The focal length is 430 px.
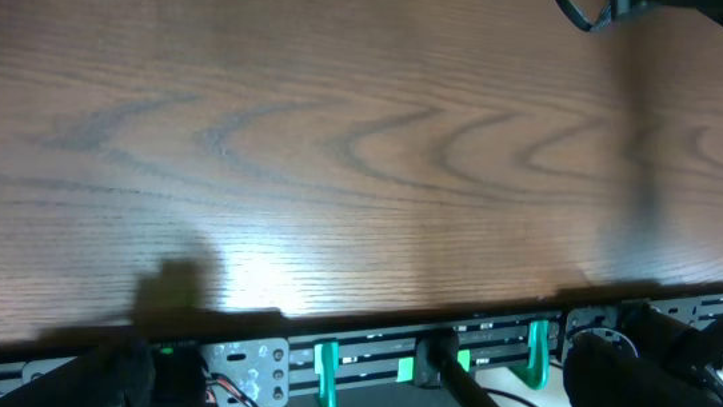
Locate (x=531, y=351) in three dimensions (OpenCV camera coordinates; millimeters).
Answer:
(183, 160, 467)

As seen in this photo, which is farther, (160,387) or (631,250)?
(631,250)

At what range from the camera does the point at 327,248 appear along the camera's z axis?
1.319ft

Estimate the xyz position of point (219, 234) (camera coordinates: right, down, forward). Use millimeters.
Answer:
(-122, 26, 371)

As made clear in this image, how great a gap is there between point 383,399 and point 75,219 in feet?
1.08

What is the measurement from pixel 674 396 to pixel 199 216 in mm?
350

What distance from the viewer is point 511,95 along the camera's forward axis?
1.407 ft

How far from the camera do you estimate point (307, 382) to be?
40.3 centimetres

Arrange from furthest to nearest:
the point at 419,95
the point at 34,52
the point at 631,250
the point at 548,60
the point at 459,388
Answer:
1. the point at 631,250
2. the point at 548,60
3. the point at 419,95
4. the point at 459,388
5. the point at 34,52

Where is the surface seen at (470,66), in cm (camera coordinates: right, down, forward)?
(10.3, -13.0, 41.1)

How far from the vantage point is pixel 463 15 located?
0.40 metres

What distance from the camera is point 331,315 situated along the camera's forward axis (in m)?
0.41

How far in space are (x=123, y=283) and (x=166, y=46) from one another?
195 millimetres

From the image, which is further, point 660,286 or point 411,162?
point 660,286

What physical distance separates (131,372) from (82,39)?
12.49 inches

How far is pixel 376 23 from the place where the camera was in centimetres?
37.8

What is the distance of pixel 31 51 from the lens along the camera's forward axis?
1.011 ft

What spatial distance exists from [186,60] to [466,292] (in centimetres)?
34.2

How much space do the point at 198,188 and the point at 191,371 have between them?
0.15 meters

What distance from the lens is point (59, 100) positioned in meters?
0.32

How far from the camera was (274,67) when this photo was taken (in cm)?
36.0

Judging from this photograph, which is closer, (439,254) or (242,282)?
(242,282)

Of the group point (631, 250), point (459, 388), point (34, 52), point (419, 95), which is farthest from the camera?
point (631, 250)
